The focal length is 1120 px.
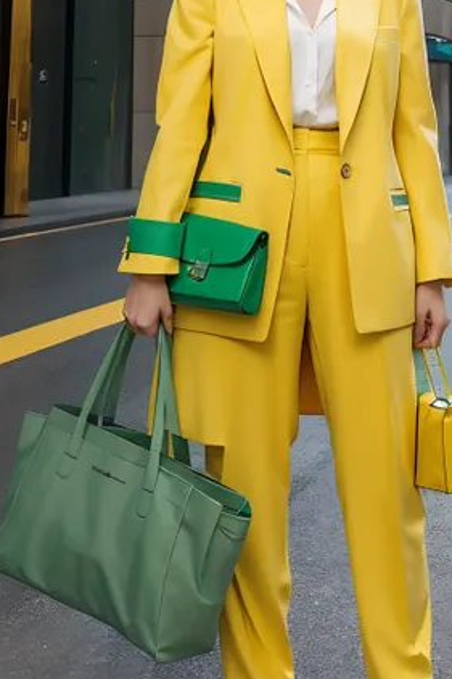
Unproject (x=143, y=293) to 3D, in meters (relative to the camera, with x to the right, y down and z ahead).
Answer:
(-0.16, -0.09, 2.14)

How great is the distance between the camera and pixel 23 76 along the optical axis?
1488 cm

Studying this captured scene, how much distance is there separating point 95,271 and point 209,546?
8180 millimetres

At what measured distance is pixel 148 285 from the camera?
7.01ft

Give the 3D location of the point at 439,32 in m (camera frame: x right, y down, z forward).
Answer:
(6.12, -8.76, 31.58)

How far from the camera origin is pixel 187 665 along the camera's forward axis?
2873 millimetres

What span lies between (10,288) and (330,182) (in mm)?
7044

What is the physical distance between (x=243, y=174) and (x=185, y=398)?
0.45 m

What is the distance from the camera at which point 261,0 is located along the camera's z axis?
2105mm

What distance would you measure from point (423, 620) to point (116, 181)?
1799 cm

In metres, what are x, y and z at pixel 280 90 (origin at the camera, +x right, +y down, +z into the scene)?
(0.10, -0.46, 2.07)

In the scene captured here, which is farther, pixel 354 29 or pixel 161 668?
pixel 161 668

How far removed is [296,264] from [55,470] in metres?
0.60

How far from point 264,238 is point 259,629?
2.51 ft

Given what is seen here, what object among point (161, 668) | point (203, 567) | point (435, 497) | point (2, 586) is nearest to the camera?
point (203, 567)

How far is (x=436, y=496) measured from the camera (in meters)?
4.20

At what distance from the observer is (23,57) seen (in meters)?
14.9

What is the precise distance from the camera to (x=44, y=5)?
17629 mm

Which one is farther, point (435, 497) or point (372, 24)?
point (435, 497)

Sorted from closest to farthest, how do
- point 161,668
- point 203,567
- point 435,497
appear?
point 203,567 < point 161,668 < point 435,497

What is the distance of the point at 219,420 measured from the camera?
85.4 inches

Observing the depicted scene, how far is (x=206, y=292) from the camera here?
81.8 inches
